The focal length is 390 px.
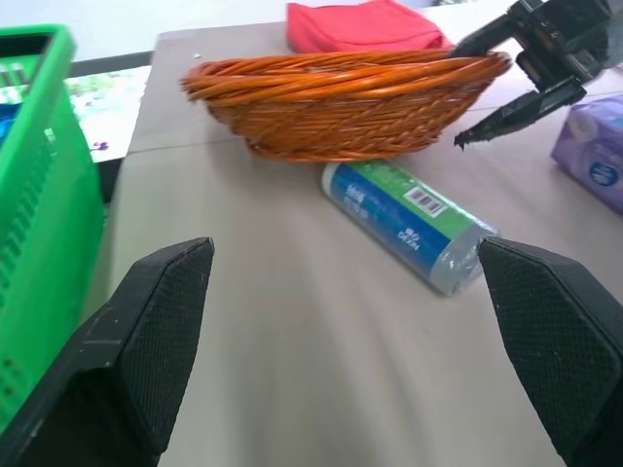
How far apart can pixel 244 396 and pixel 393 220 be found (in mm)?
143

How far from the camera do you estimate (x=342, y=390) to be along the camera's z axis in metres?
0.206

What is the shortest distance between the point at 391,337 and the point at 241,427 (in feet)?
0.320

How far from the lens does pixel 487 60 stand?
264 millimetres

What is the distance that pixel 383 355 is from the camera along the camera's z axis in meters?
0.220

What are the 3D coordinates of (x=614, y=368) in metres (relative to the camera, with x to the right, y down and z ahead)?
(0.045, 0.020, 0.056)

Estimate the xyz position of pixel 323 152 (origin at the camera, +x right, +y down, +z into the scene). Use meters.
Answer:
(0.009, -0.063, 0.291)

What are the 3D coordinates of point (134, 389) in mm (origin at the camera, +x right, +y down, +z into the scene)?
(-27, 24, 59)

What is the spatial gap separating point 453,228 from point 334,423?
13.4 centimetres

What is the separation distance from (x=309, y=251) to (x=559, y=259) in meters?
0.209

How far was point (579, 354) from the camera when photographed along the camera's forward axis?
2.49 inches

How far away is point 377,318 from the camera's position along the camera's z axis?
0.780 feet

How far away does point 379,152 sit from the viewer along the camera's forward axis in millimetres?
290

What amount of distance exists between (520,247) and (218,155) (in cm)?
33.3

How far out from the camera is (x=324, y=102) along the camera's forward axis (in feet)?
0.846

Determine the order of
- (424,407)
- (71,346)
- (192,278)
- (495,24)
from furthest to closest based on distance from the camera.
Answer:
(495,24)
(424,407)
(192,278)
(71,346)

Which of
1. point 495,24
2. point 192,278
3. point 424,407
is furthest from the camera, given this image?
point 495,24

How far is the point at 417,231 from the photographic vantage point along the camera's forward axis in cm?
24.7

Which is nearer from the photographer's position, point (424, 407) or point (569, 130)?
point (424, 407)

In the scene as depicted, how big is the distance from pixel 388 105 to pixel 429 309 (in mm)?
140

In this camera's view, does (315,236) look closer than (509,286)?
No

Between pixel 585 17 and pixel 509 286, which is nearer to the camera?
pixel 509 286

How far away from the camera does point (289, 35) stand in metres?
0.592
